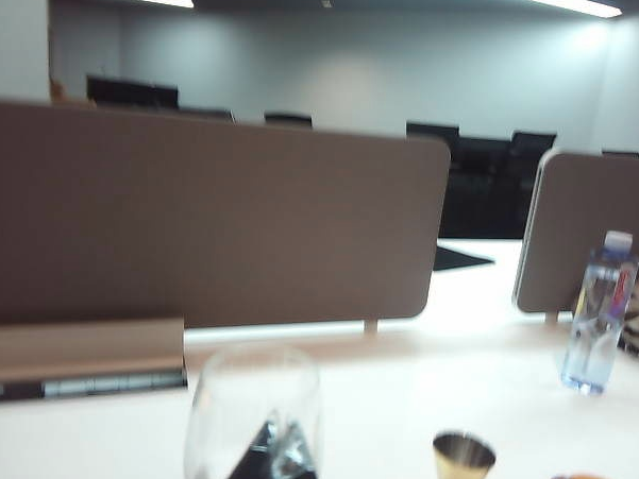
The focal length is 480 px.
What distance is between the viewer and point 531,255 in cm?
89.9

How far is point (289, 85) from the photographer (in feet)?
12.17

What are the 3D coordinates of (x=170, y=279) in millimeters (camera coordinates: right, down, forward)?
(-212, 58, 693)

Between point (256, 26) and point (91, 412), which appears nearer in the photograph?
point (91, 412)

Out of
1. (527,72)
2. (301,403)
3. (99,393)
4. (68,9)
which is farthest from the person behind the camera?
(527,72)

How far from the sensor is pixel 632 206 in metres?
0.93

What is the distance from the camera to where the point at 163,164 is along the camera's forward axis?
64.9 centimetres

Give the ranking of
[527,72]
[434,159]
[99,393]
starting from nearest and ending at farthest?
[99,393] → [434,159] → [527,72]

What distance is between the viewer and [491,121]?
12.481 ft

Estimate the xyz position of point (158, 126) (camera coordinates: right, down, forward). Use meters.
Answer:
(-0.209, -0.147, 0.636)

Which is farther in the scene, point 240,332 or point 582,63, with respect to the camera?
point 582,63

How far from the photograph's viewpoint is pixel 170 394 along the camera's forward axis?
0.60m

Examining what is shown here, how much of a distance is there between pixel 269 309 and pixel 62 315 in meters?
0.28

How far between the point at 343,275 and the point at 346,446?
1.000ft

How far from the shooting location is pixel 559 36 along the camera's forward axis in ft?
12.14

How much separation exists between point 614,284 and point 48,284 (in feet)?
2.49

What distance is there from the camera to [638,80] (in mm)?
3350

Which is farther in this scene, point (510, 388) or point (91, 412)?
point (510, 388)

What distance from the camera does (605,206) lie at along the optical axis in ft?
3.00

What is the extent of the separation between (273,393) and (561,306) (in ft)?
2.75

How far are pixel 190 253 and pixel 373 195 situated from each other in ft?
0.95

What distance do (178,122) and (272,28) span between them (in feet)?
10.84

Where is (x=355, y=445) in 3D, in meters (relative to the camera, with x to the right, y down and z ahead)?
(0.040, 0.227, 0.529)
